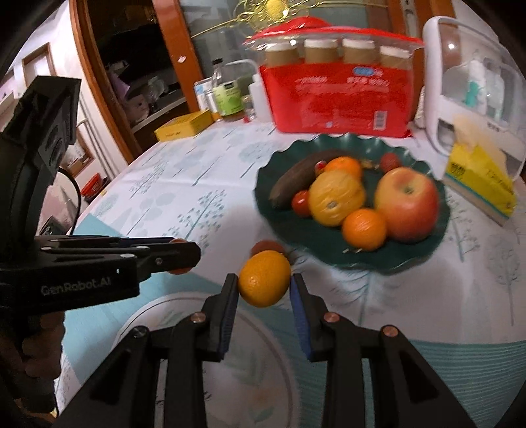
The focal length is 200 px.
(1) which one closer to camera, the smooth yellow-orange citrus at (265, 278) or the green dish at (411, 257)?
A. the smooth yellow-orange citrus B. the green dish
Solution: A
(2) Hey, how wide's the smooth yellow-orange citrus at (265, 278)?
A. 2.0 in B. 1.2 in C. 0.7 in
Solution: B
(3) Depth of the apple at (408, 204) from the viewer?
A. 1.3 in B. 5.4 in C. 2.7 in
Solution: B
